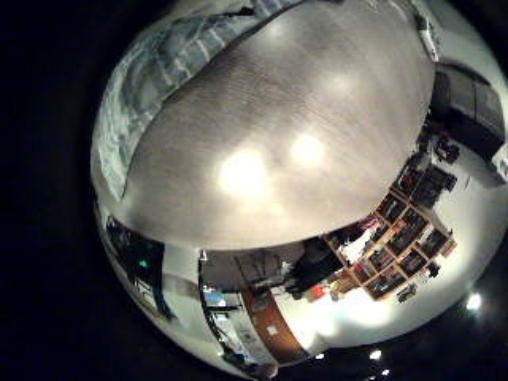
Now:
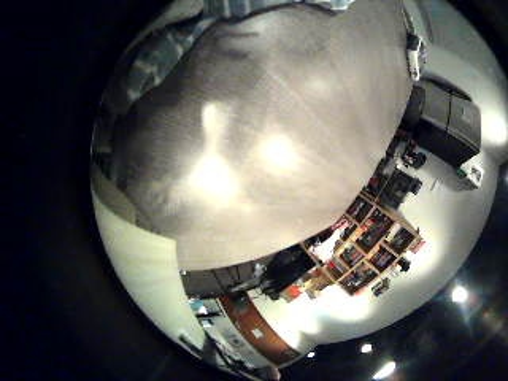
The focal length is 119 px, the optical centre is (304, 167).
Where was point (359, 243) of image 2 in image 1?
[390, 245]
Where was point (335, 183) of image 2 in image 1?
[367, 163]
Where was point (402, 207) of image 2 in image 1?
[436, 206]
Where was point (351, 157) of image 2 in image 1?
[382, 135]
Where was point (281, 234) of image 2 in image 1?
[310, 216]
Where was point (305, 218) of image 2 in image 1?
[336, 201]
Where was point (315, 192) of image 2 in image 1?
[346, 170]
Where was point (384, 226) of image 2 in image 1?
[418, 227]
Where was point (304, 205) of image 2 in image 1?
[334, 184]
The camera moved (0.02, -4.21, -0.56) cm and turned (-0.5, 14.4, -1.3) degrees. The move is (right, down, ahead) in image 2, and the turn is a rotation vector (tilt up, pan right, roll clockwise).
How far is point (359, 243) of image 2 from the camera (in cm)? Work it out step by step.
In image 1: (390, 245)
Lens distortion: too large to triangulate
Depth by eye ≈ 160.1 cm
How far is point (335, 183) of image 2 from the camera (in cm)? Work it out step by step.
In image 1: (367, 163)
Lens distortion: small
Without the rotation = (367, 163) rotated by (0.5, -14.4, 1.3) degrees = (333, 163)
Disparity in y = 163 − 183 = -20 px
Pixels from centre = 163 − 167 = -4 px
Depth = (focal length × move down − pixels from centre × move ahead) / disparity = (119 × (-4.21) − (-4) × (-0.56)) / (-20) = (-500.99 − 2.24) / (-20) = -503.23 / (-20) = 25.2 cm
